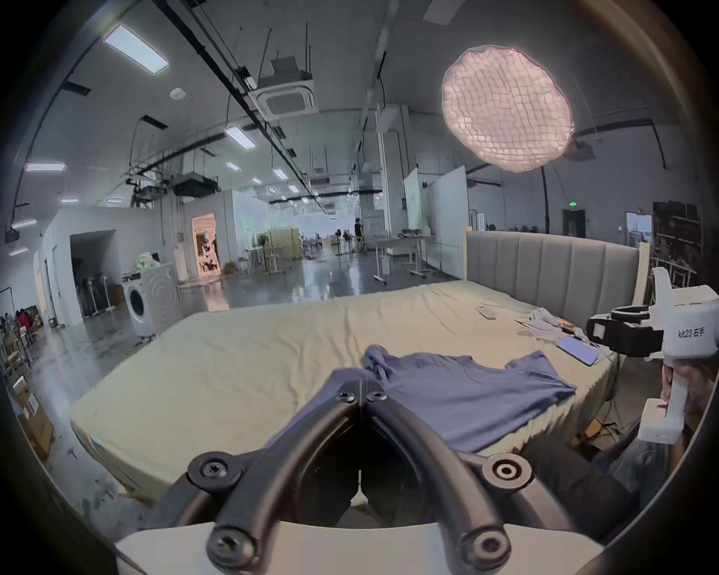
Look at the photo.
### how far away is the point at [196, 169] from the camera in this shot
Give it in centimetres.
541.9 cm

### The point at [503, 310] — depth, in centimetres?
84.8 cm

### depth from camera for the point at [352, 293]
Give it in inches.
127.5 in

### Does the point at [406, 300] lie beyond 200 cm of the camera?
no

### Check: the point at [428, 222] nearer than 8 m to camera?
yes

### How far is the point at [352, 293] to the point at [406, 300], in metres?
2.123 m

